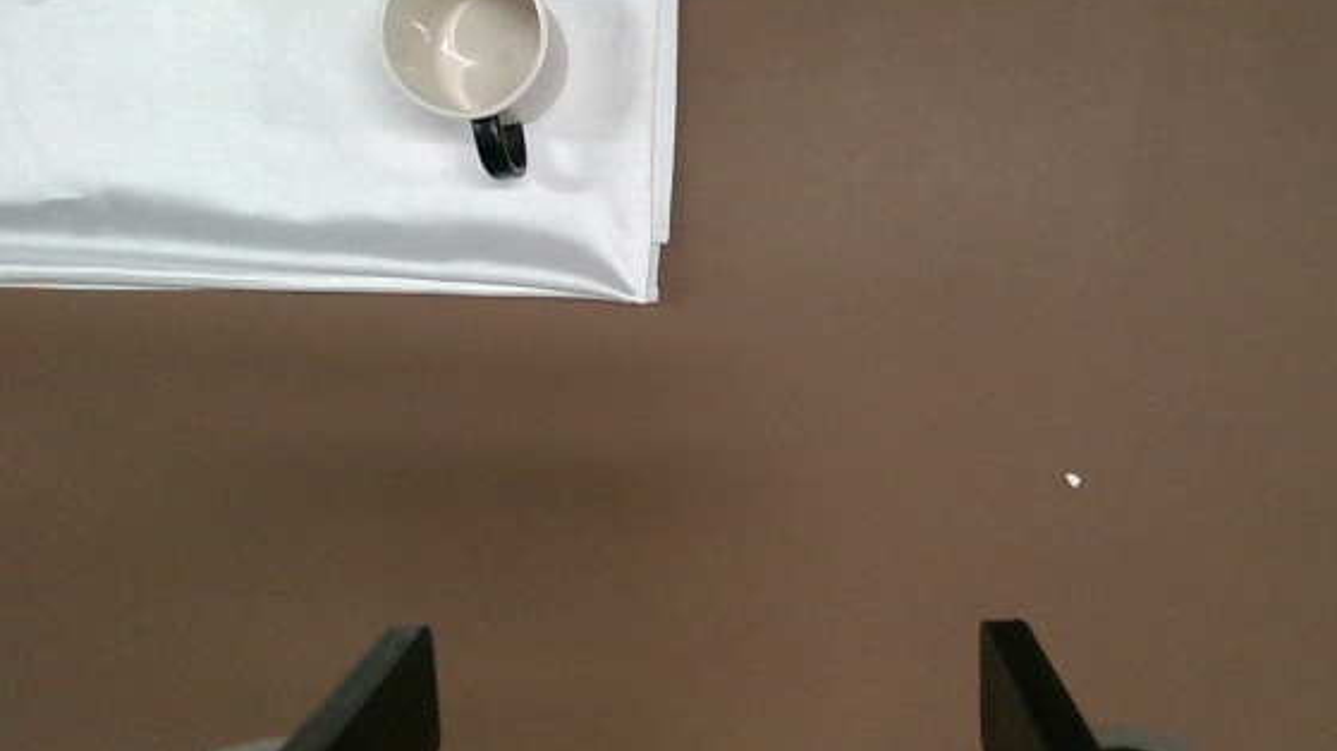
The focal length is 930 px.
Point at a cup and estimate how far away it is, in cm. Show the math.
Position in the image: (465, 15)
Edge pixels: (381, 42), (539, 71)
Apparent span = sqrt((539 - 381)^2 + (71 - 42)^2) = 161 px
Actual span: about 9.6 cm
Depth = focal length * actual span / apparent span = 930 * 9.6 / 161 = 55.5 cm
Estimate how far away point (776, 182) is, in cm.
59.9
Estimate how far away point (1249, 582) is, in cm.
62.1
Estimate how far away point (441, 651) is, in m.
0.61
